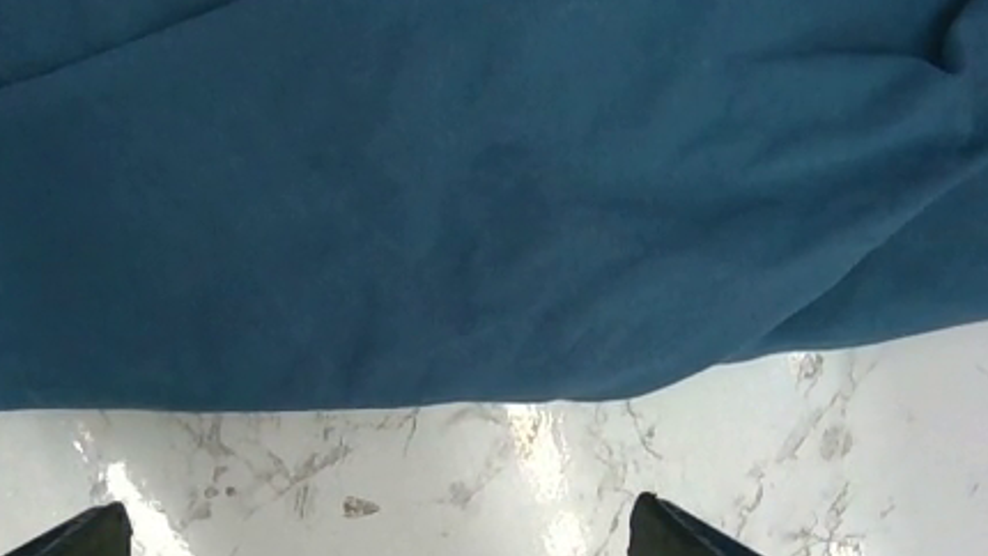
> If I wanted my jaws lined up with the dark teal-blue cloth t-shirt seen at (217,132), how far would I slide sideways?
Left 40 mm
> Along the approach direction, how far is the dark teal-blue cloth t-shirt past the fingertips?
116 mm
